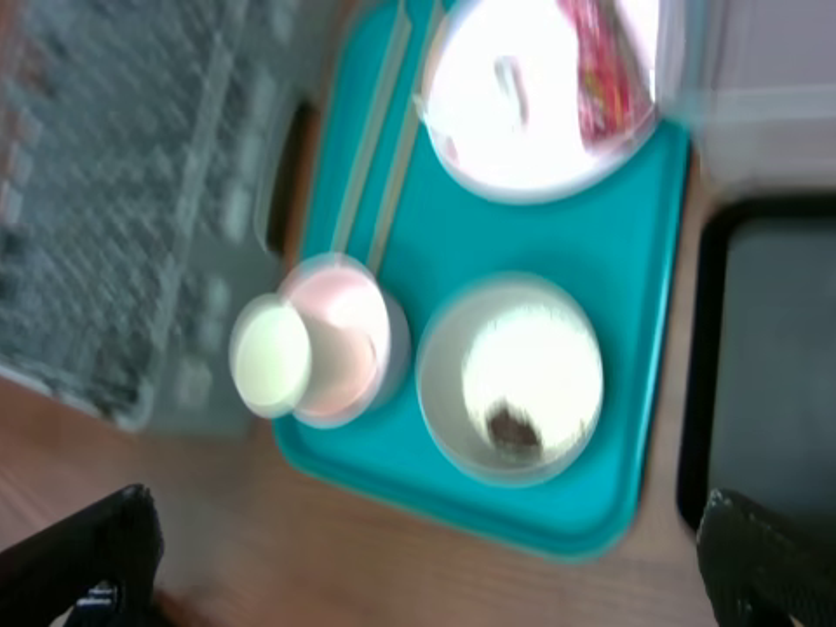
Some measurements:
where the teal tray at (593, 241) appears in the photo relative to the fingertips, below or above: Above.
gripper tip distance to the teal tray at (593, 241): 31 centimetres.
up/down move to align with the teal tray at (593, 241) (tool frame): 4 centimetres down.
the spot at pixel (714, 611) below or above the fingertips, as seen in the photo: Below.
